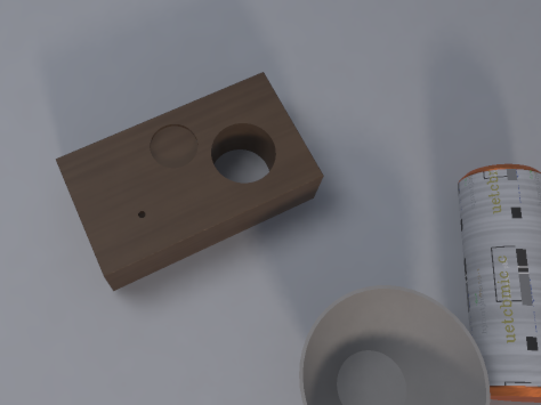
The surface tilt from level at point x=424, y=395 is 61°.
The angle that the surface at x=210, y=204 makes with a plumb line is 90°.
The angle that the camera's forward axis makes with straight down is 19°.
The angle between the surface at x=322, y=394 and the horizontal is 62°.
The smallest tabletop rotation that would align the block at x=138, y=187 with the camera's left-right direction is 27°.
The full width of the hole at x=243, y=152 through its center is 4.1 centimeters.
